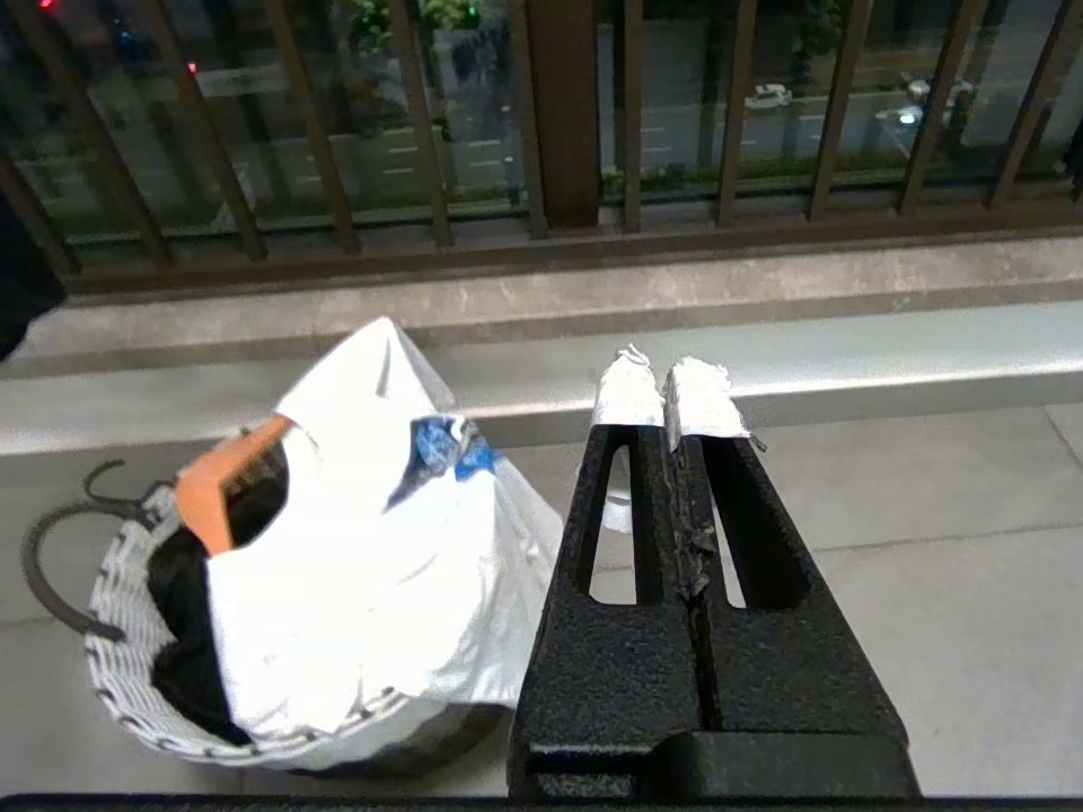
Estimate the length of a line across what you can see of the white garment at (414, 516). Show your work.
Physical span ≈ 27.2 cm
Edge pixels: (253, 540), (540, 499)
Span in pixels = √((540 − 253)² + (540 − 499)²) = 290 px
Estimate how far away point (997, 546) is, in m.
1.009
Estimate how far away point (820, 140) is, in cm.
91.4
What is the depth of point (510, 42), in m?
0.851
